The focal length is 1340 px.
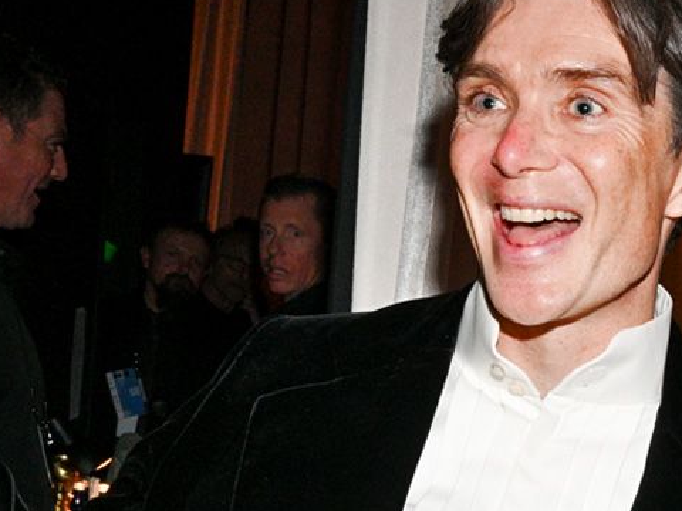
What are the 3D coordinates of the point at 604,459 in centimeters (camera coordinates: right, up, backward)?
(33, -26, -171)

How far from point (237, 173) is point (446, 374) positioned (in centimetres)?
823

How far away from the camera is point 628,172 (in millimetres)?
1646

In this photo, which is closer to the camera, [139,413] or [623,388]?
[623,388]

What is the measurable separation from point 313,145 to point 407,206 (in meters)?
7.12

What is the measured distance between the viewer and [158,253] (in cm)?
633

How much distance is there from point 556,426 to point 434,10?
0.88 meters

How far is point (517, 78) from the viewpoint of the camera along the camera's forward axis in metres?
1.67

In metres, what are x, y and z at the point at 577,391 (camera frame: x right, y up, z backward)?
(0.30, -0.17, -1.71)

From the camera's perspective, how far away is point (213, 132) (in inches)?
409

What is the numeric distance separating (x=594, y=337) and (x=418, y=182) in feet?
2.09

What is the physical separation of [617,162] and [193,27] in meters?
9.04

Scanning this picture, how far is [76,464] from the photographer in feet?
14.1

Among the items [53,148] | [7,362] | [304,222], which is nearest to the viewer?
[7,362]

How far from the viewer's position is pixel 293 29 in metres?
9.55

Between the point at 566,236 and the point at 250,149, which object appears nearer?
the point at 566,236

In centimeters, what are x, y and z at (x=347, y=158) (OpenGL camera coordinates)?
(1, 17, -232)

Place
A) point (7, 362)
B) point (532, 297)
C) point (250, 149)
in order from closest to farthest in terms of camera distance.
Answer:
point (532, 297), point (7, 362), point (250, 149)

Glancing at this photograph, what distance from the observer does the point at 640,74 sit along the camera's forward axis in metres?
1.66

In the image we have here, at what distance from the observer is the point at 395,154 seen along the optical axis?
2.33 metres

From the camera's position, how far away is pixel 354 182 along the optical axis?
2324mm

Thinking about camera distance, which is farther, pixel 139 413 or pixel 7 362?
pixel 139 413

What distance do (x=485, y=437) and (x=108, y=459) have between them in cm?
323
